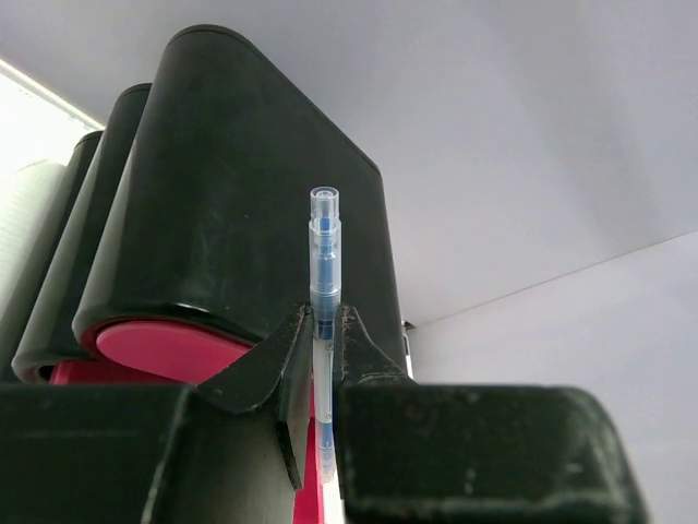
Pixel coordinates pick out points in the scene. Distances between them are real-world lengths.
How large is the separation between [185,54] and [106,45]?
14.4cm

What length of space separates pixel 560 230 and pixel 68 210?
52.6 cm

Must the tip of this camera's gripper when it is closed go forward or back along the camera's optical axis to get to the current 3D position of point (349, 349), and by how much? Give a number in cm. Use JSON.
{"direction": "back", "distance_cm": 4.9}

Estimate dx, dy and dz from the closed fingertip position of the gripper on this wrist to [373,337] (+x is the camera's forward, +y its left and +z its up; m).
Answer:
(0.096, -0.024, -0.024)

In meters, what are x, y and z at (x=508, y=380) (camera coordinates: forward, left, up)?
(0.615, -0.242, -0.165)

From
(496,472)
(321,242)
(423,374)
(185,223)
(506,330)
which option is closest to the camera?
(496,472)

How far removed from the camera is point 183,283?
160 mm

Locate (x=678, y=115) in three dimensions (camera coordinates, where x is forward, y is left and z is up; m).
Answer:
(0.397, -0.317, 0.141)

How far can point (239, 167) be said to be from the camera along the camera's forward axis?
8.13 inches

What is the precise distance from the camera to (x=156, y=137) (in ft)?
0.643

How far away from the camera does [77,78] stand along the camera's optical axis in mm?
344

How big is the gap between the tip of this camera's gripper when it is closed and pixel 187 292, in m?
0.053

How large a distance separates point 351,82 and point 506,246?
0.321m

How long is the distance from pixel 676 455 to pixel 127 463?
0.612m

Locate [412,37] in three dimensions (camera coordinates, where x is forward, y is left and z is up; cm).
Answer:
(32.9, -5.6, 17.7)

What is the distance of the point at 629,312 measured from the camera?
0.553 metres

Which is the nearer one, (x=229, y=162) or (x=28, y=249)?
(x=229, y=162)

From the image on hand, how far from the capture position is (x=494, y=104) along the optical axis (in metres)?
0.382

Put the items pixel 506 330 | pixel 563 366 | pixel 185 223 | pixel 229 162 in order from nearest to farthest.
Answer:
pixel 185 223
pixel 229 162
pixel 563 366
pixel 506 330

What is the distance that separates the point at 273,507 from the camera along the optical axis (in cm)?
7.2

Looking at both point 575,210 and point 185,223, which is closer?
point 185,223

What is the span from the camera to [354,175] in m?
0.308

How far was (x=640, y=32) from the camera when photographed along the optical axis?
331mm

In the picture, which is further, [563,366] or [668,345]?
[563,366]

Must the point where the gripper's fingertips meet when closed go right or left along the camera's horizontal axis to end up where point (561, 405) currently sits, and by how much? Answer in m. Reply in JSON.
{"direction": "right", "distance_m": 0.022}

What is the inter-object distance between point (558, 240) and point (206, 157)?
1.648 feet

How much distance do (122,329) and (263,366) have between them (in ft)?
0.307
